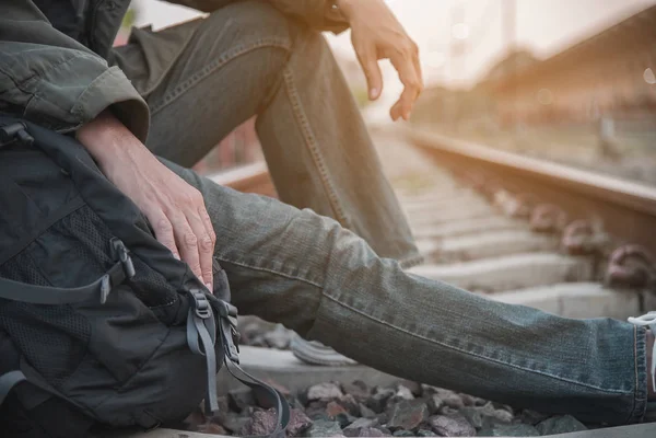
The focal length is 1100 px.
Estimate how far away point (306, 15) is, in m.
1.25
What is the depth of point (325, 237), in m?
1.09
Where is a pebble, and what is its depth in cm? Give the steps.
Location: (560, 425)
Opposite edges: (536, 427), (583, 424)
Apparent span = √((583 - 536)² + (427 - 424)²) = 47 px
Real span ≈ 4.7 cm
Depth = focal length × real span / apparent span = 1100 × 4.7 / 47 = 110.0 cm
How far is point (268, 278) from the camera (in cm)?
108.7
